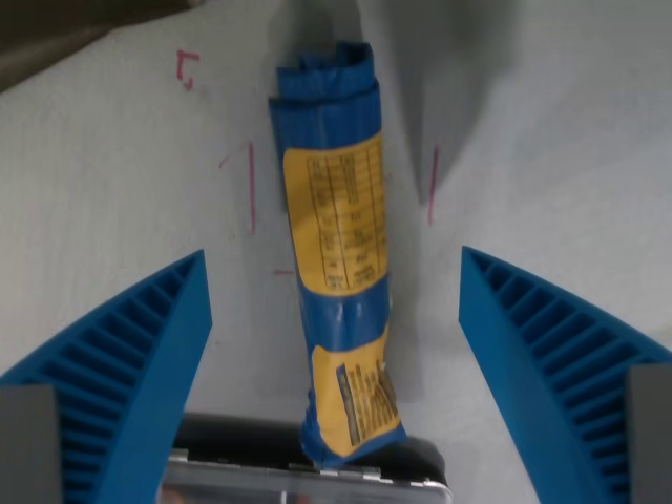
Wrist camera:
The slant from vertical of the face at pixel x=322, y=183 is 72 deg.
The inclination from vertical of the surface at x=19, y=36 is 74 deg.
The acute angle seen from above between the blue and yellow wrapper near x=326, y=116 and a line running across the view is 84 deg.
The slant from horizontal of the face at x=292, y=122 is 47 deg.
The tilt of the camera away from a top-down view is 24 deg.
